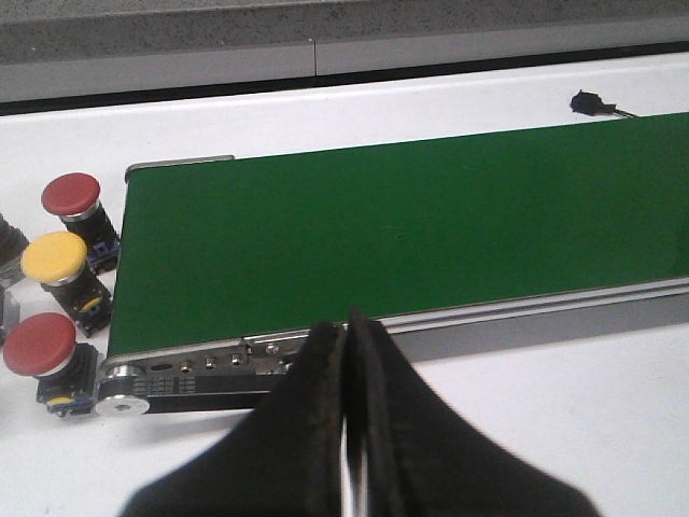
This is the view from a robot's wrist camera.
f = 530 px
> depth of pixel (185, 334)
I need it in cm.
About 30.8 centimeters
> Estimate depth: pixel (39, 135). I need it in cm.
About 50.9 centimeters
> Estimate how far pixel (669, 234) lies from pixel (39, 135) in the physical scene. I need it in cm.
About 54.1 centimeters
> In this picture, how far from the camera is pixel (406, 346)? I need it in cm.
About 35.5 centimeters
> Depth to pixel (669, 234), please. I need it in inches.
About 14.1 inches
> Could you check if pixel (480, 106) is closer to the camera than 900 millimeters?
Yes
